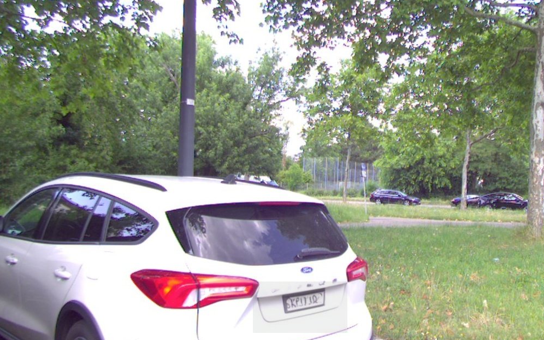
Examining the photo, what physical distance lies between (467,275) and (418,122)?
2830 cm

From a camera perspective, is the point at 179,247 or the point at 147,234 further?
the point at 147,234

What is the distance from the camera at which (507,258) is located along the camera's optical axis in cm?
893

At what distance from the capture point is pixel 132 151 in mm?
23810

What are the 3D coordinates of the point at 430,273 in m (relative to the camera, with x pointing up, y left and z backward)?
(-1.48, -2.35, -7.85)

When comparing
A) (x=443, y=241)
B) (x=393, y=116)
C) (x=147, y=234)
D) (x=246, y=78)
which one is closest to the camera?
(x=147, y=234)

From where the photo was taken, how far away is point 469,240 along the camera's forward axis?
12541 mm

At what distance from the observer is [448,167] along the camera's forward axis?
2465 inches

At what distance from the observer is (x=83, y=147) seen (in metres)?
23.3

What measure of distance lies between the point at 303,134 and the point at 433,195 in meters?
26.2

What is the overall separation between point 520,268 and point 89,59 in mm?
9473

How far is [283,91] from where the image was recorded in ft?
89.5

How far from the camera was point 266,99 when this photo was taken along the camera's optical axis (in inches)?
1067

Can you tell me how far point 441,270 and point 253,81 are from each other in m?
22.0

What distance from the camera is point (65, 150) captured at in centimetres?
2141

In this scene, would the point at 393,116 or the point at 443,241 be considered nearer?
the point at 443,241

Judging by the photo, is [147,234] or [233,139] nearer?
[147,234]

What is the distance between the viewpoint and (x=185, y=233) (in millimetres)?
2923

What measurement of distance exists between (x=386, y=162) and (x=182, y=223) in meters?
62.8

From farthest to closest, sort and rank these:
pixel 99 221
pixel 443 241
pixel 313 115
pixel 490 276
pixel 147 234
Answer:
pixel 313 115, pixel 443 241, pixel 490 276, pixel 99 221, pixel 147 234

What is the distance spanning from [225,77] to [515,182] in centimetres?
4343

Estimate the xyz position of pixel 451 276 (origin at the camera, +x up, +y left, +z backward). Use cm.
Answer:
(-147, -256, -753)

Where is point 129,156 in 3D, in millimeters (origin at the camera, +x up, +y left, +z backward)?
(538, 5980, -23484)
